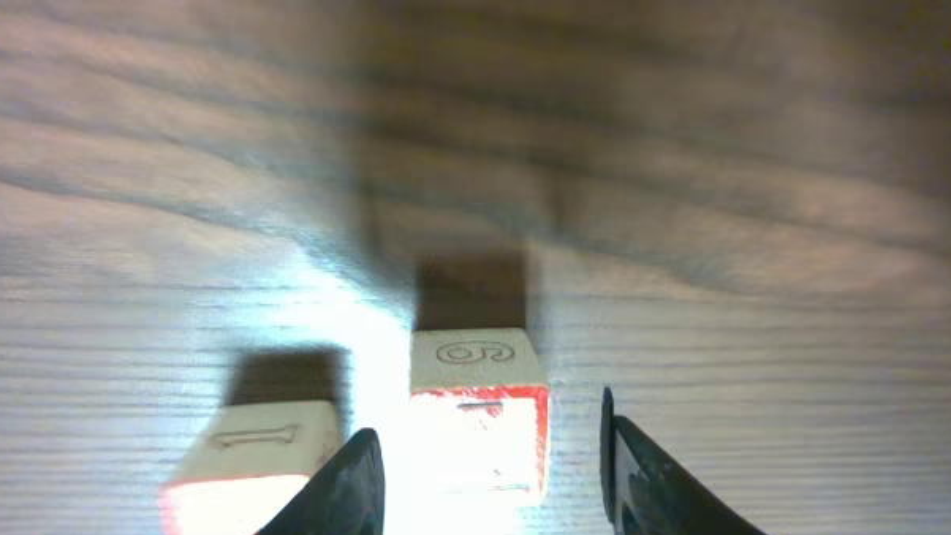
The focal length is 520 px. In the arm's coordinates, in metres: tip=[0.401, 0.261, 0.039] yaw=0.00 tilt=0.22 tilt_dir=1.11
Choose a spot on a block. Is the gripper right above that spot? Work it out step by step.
Block: at (478, 413)
Where the gripper would land: (476, 442)
Gap right in the picture ≈ 0.000 m
Gap up in the picture ≈ 0.007 m
Picture right, in the arm's axes = (cos(yaw), sin(yaw)) = (cos(0.00), sin(0.00)) = (1.000, 0.000)
Picture up, in the arm's axes = (-sin(yaw), cos(yaw)) = (0.000, 1.000)
Move = gap right × picture right + gap up × picture up = 0.000 × (1.000, 0.000) + 0.007 × (0.000, 1.000) = (0.000, 0.007) m
New position = tip + move = (0.401, 0.261) + (0.000, 0.007) = (0.401, 0.268) m
Length of the move = √(0.000² + 0.007²) = 0.007 m
Lined up (within 0.02 m)? 0.007 < 0.02, so yes
